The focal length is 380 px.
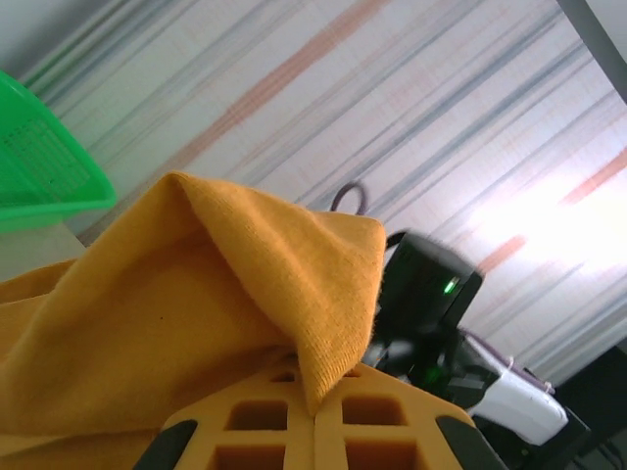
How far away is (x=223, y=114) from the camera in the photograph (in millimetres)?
697

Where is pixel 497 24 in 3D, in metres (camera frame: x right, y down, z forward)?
(0.344, -0.380, 0.692)

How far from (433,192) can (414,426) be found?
0.709 m

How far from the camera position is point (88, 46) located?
661mm

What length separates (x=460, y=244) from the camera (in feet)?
2.426

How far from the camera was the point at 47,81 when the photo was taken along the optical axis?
66.9 centimetres

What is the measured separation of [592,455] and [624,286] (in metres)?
0.364

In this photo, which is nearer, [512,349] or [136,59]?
[136,59]

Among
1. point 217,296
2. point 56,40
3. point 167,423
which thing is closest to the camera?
point 167,423

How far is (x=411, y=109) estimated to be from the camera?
0.706 meters

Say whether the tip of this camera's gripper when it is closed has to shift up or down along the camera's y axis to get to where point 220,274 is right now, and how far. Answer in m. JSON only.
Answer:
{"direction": "up", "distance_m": 0.024}

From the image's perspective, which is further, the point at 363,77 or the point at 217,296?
the point at 363,77

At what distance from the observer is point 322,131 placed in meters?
0.706

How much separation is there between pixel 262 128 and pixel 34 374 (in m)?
0.651

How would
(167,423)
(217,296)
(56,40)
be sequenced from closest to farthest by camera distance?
1. (167,423)
2. (217,296)
3. (56,40)

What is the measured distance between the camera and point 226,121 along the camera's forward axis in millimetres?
699

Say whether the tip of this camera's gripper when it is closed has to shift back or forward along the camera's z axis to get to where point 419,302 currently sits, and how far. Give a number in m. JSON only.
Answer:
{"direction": "forward", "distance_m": 0.180}

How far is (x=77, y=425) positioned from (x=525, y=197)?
804mm

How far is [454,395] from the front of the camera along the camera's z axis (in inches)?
11.84

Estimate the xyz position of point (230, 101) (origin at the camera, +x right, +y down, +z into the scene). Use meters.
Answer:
(-0.144, -0.239, 0.694)

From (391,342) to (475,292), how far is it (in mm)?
76

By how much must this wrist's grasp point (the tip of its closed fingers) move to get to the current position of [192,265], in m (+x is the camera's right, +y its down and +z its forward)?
(-0.030, -0.026, 0.001)

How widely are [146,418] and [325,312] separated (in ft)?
0.167

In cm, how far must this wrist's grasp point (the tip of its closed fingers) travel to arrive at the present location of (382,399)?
2.6

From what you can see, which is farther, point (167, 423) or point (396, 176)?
point (396, 176)

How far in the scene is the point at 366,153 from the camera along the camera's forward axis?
0.713m

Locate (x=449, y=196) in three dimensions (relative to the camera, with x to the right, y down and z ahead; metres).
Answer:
(0.267, -0.069, 0.728)
